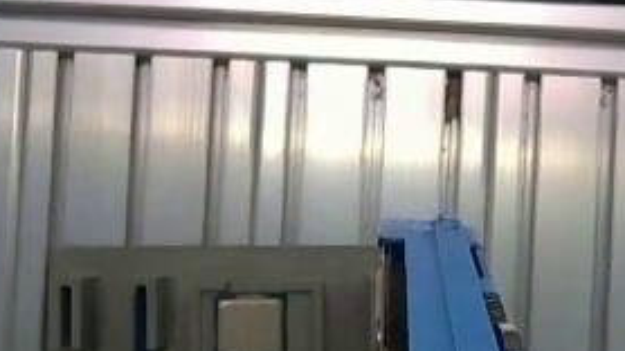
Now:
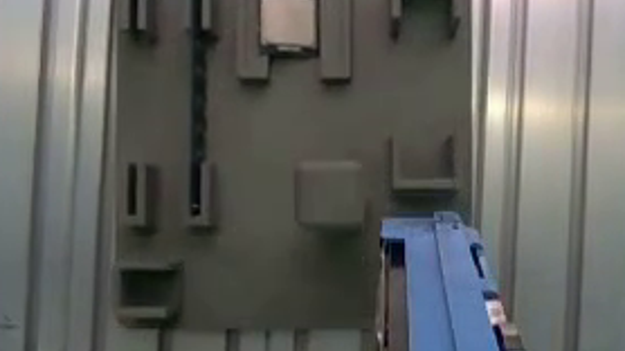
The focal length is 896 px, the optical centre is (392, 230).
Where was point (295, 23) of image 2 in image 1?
[258, 333]
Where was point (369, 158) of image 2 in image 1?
out of view
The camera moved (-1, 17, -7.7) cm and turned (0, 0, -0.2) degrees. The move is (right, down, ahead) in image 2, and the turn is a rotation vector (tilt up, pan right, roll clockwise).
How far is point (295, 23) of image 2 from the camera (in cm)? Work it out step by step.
Match in image 1: (258, 333)
Lens distortion: small
With the camera's turn undone = (258, 333) rotated by (0, 0, 0.2) degrees = (258, 333)
Shift in y = 333 − 23 = 310 px
Pixels from centre = 333 − 230 = 103 px
Depth = (focal length × move down − pixels from centre × move ahead) / shift = (896 × 17 − 103 × (-7.7)) / 310 = (15232 − (-793.1)) / 310 = 16025.1 / 310 = 51.7 cm
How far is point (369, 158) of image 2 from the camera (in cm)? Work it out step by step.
Match in image 1: out of view, so can't triangulate
Depth ≈ 52.2 cm
